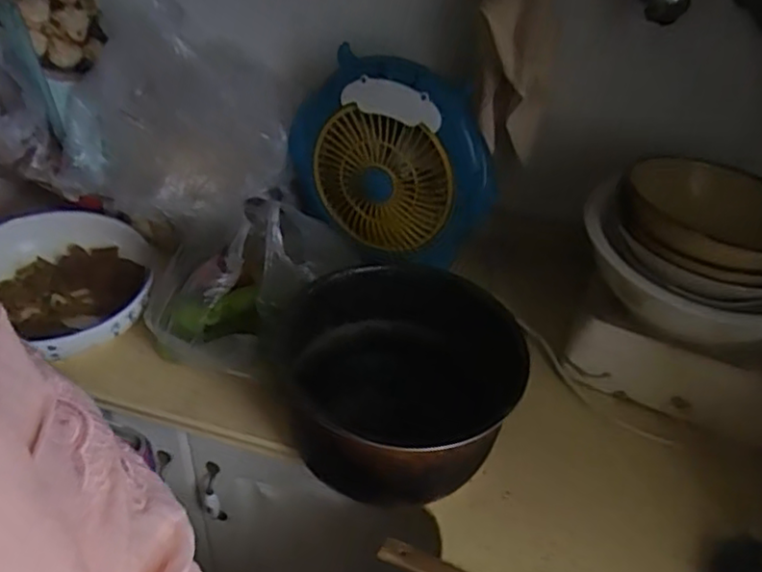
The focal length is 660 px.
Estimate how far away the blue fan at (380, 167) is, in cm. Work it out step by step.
Opposite edges: (302, 101), (482, 222)
True size ≈ 26.6 cm
Size in pixels = sqrt((482 - 302)^2 + (222 - 101)^2) = 217 px
Depth = focal length * true size / size in pixels = 660 * 26.6 / 217 = 80.9 cm
